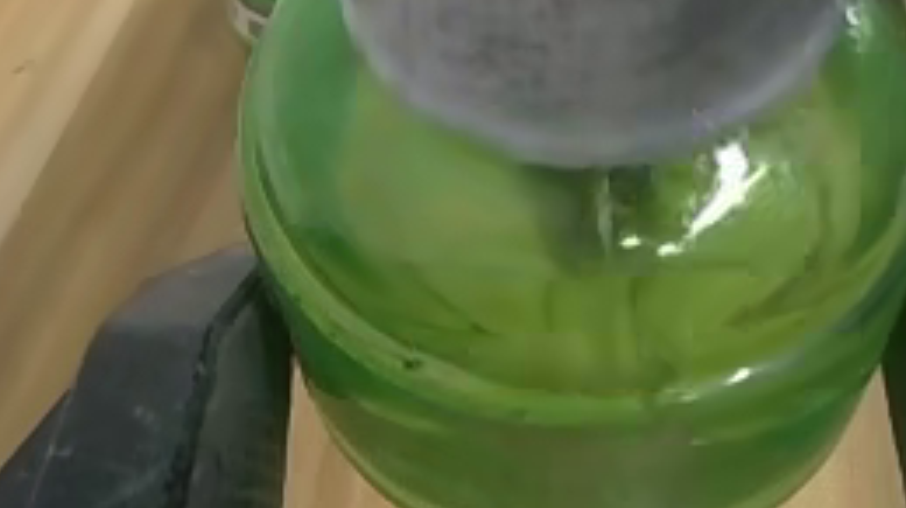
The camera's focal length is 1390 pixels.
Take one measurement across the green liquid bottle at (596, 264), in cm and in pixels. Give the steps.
Actual span ≈ 3.9 cm
Edges: (245, 228), (902, 297)
Apparent span = sqrt((902 - 245)^2 + (297 - 228)^2) = 661 px
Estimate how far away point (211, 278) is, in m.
0.086
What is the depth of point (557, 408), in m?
0.076
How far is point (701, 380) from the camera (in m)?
0.075
